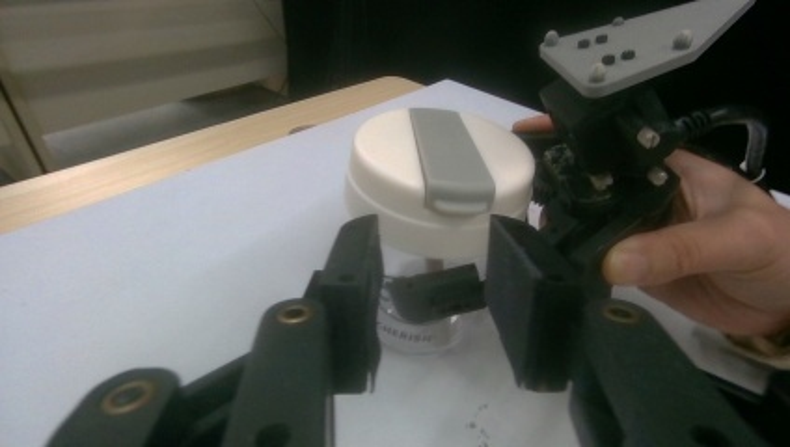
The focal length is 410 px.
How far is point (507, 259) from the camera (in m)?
0.09
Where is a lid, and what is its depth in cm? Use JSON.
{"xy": [438, 177], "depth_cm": 14.6}
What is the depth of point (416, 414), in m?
0.20
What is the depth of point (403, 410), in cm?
19.9
